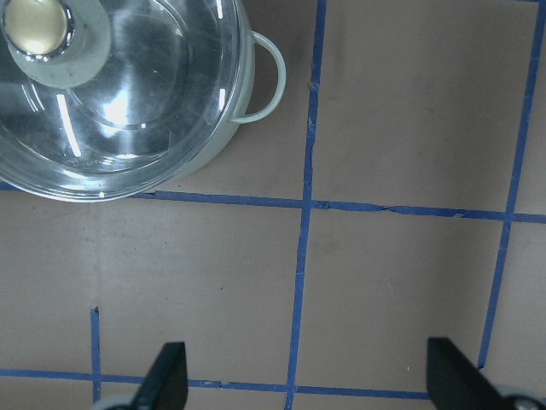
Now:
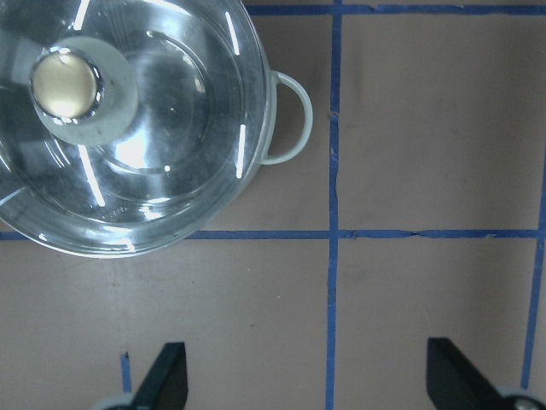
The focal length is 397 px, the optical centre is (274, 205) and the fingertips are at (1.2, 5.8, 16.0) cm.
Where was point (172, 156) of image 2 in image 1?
[150, 114]
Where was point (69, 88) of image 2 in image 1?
[41, 26]
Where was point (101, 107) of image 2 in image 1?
[71, 48]
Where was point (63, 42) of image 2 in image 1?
out of view
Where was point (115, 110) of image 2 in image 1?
[87, 53]
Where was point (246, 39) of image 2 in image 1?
out of view
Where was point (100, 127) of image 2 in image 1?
[71, 69]
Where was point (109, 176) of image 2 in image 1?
[83, 126]
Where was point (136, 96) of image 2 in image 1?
[108, 42]
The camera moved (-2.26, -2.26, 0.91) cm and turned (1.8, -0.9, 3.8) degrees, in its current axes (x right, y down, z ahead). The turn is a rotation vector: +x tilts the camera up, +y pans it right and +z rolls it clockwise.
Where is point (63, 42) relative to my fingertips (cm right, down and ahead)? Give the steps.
Same point in image 1: out of view, so can't triangulate
Estimated depth ≈ 24.9 cm
Right of the camera = (x - centre x) * depth / focal length = (63 - 274) * 24.9 / 397 = -13.2 cm
Down from the camera = (y - centre y) * depth / focal length = (42 - 205) * 24.9 / 397 = -10.2 cm
Offset = (right, down, depth) - fingertips = (-13.2, -10.2, 24.9) - (1.2, 5.8, 16.0) = (-14.4, -16.0, 8.9) cm
Between the fingers? no
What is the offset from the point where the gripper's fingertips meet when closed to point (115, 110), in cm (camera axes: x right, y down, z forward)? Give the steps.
Same point in image 1: (87, 53)
Lens distortion: small
Corrected for the turn = (87, 53) rotated by (-1.8, 0.9, -3.8) degrees = (87, 80)
Parallax in y = 80 - 110 = -30 px
Pixels from centre = 80 - 205 = -125 px
Depth = (focal length * move down - pixels from centre * move ahead) / parallax = (397 * (-2.26) - (-125) * 0.91) / (-30) = (-897.22 - (-113.75)) / (-30) = -783.47 / (-30) = 26.1 cm
Right of the camera = (x - centre x) * depth / focal length = (115 - 274) * 26.1 / 397 = -10.5 cm
Down from the camera = (y - centre y) * depth / focal length = (110 - 205) * 26.1 / 397 = -6.2 cm
Offset = (right, down, depth) - fingertips = (-10.5, -6.2, 26.1) - (1.2, 5.8, 16.0) = (-11.7, -12.0, 10.1) cm
Between the fingers? no
